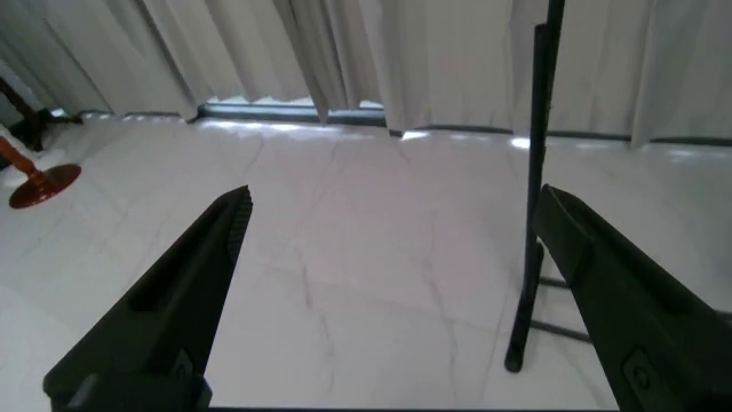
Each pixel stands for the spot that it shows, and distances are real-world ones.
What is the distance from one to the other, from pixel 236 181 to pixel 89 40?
4.841ft

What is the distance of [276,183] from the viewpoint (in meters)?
1.673

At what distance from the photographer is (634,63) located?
1.243 m

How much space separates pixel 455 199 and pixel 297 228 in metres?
0.606

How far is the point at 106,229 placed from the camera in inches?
66.80

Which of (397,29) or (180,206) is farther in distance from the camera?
(180,206)

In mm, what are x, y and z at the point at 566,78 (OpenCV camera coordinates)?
(747, -480, 1369)

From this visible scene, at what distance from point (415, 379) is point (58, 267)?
1587mm

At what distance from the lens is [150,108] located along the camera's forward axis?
2484 mm

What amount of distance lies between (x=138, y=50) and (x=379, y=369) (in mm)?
2220

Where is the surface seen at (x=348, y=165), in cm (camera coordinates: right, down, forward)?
(-7.3, -18.9, 165.7)

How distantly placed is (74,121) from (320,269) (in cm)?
267.3

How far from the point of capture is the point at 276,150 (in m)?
1.865

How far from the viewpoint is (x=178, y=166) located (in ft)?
6.450

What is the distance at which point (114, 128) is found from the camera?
2522 millimetres

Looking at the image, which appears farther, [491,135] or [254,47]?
[254,47]

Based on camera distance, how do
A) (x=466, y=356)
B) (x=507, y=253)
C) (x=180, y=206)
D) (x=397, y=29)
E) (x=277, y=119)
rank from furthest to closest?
(x=277, y=119), (x=180, y=206), (x=397, y=29), (x=507, y=253), (x=466, y=356)

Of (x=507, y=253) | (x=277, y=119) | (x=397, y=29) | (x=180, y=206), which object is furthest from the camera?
(x=277, y=119)

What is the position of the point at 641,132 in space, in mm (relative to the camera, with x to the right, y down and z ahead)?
(984, -270, 1315)

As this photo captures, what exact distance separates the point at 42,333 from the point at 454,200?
1.555m

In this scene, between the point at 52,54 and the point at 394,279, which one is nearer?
the point at 394,279

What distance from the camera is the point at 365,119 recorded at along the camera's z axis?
5.984ft

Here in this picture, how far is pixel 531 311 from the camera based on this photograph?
98.4 centimetres
